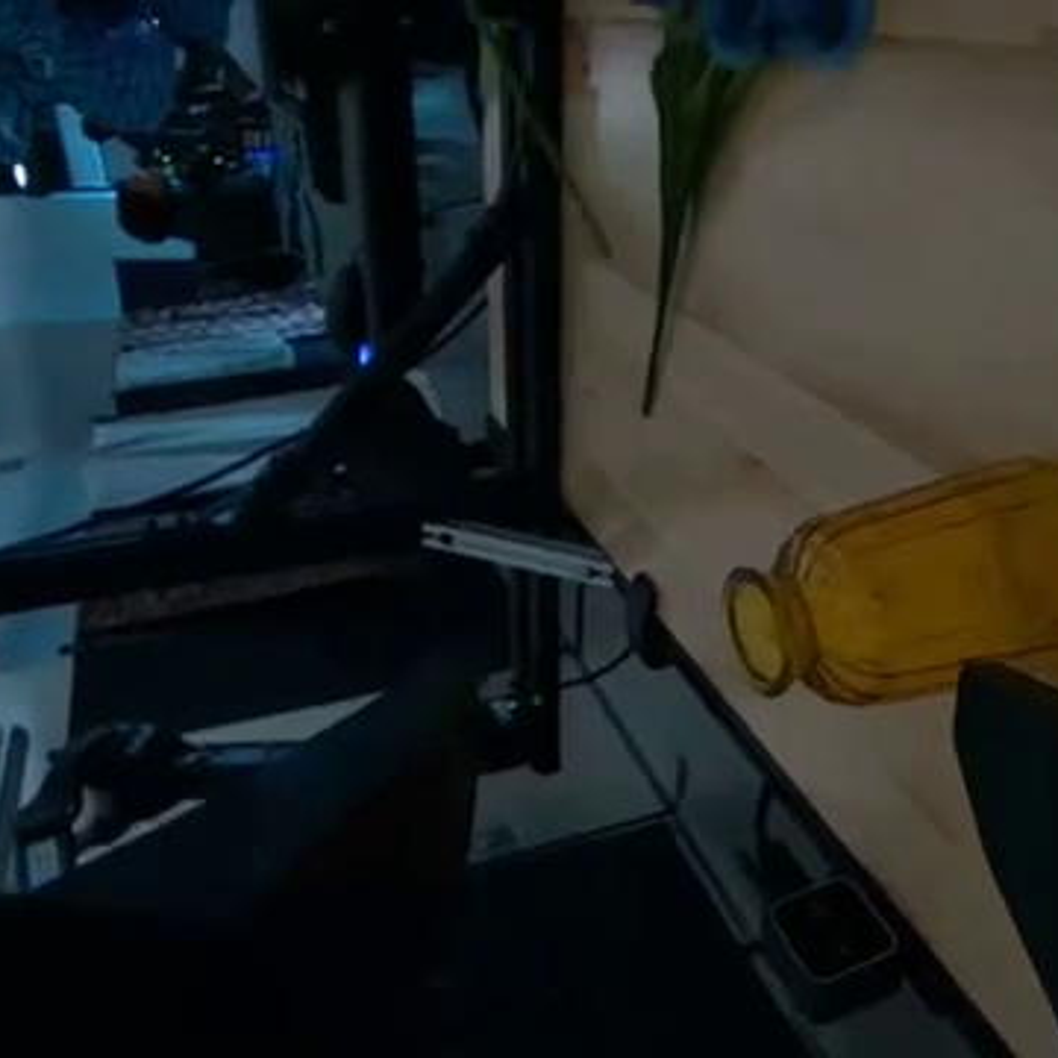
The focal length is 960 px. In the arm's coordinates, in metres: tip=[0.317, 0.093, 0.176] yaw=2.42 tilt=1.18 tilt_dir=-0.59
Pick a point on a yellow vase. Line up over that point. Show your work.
Yellow vase: at (938, 583)
Going straight down, the gripper lands: right of the image
Error right in the image ≈ -0.098 m
Error up in the image ≈ -0.065 m
Image right, in the arm's axes = (cos(yaw), sin(yaw)) = (cos(2.42), sin(2.42)) = (-0.751, 0.661)
Image up, in the arm's axes = (-sin(yaw), cos(yaw)) = (-0.661, -0.751)
Move = error right · image right + error up · image up = -0.098 · (-0.751, 0.661) + (-0.065) · (-0.661, -0.751) = (0.117, -0.016) m
Goal = tip + move = (0.317, 0.093) + (0.117, -0.016) = (0.434, 0.077) m
Length of the move = √(0.117² + (-0.016)²) = 0.118 m
Lined up to begin with (within 0.02 m)? 0.118 ≥ 0.02, so no
